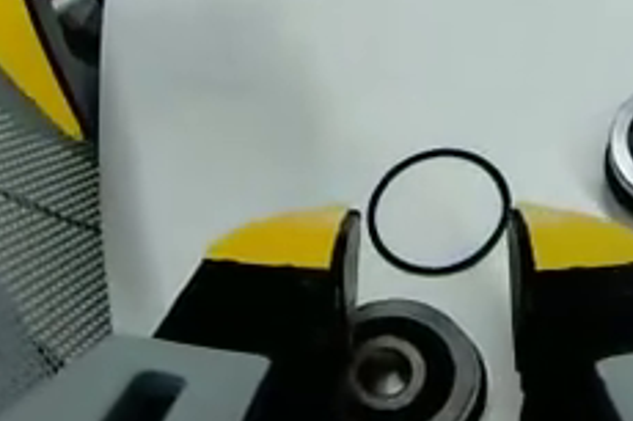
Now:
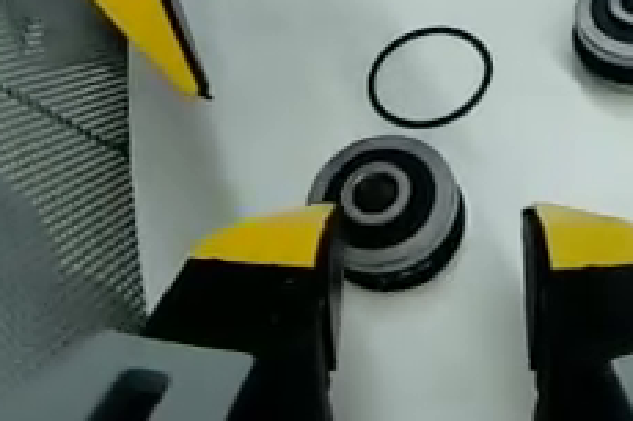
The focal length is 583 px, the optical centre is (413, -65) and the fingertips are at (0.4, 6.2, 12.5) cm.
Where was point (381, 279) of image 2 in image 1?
out of view
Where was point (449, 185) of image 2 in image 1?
[468, 352]
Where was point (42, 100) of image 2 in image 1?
[6, 183]
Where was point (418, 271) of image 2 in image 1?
out of view
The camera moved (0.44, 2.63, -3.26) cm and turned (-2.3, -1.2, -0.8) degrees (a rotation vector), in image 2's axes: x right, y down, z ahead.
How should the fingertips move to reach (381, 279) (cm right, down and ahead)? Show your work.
In image 1: out of view, so can't triangulate
Depth: about 13.1 cm
Right of the camera: about -0.8 cm
Down from the camera: about 8.8 cm
From the fingertips = (right, down, depth) - fingertips = (-0.8, 8.8, 13.1) - (0.4, 6.2, 12.5) = (-1.2, 2.6, 0.6) cm
Between the fingers? no
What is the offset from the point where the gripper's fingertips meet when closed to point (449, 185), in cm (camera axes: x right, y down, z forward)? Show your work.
In image 1: (468, 352)
Lens distortion: too large to triangulate
Depth: about 14.1 cm
Right of the camera: about 0.9 cm
Down from the camera: about 6.5 cm
From the fingertips = (right, down, depth) - fingertips = (0.9, 6.5, 14.1) - (0.4, 6.2, 12.5) = (0.5, 0.3, 1.6) cm
Between the fingers? no
